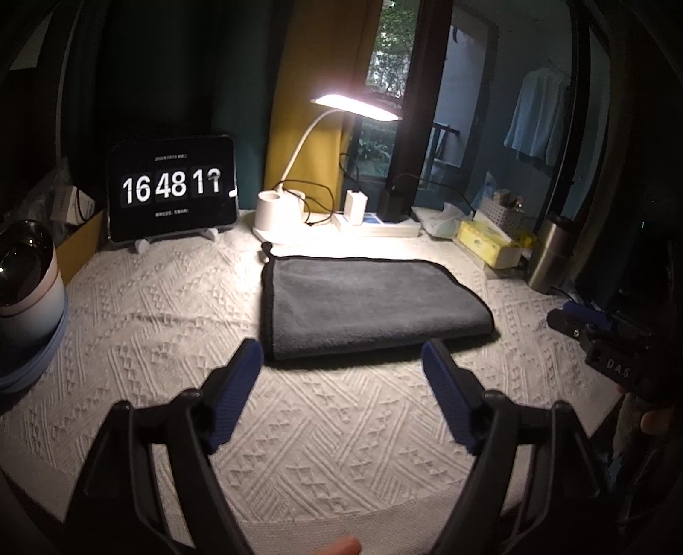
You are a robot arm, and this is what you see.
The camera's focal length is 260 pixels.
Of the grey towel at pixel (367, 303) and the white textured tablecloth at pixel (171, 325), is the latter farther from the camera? no
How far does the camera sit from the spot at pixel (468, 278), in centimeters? 44.8
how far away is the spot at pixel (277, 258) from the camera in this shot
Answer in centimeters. 38.6
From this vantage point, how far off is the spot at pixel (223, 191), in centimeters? 42.7
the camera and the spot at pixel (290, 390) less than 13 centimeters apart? no
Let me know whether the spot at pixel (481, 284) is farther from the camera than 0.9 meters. no
